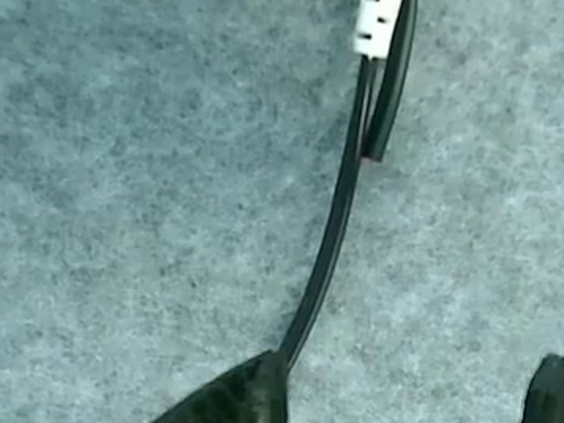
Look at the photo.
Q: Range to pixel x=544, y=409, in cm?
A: 10.8 centimetres
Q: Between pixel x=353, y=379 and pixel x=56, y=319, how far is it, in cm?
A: 7.1 centimetres
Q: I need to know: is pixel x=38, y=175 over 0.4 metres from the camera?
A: no
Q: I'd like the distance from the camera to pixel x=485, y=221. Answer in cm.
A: 16.1 centimetres
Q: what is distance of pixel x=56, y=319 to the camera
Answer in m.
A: 0.171 metres
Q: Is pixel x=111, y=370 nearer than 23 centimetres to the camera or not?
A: yes
